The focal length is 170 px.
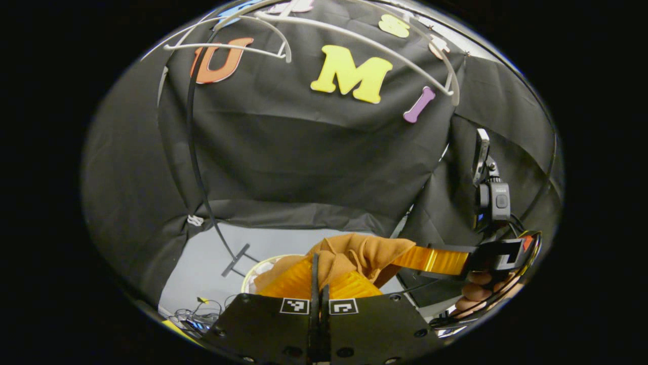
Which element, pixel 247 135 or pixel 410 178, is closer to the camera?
pixel 247 135

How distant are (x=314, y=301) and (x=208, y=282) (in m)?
1.01

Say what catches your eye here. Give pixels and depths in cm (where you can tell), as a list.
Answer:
- laundry hamper (253, 265)
- grey floor (213, 248): 76.5 cm
- dark rail (195, 152): 31.2 cm
- brown garment (365, 253)

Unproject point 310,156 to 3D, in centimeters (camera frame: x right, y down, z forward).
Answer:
(-6.5, -14.8, 74.8)

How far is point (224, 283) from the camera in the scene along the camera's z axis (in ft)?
2.01

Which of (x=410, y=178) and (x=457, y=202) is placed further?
(x=410, y=178)

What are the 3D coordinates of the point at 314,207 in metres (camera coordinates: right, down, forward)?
(-0.062, 0.168, 1.014)

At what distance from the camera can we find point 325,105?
23.55 inches

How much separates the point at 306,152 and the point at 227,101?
46.8 centimetres

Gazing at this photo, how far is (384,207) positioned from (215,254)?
1193 mm

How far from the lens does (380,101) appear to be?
0.60 meters

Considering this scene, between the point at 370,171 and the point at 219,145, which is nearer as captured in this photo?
the point at 219,145

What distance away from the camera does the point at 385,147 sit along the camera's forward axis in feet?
2.50

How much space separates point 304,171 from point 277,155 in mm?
163

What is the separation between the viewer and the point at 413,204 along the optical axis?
1023 mm

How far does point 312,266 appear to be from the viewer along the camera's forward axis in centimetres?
11.0

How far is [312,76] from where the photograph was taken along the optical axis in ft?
1.67

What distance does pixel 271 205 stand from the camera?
946 millimetres
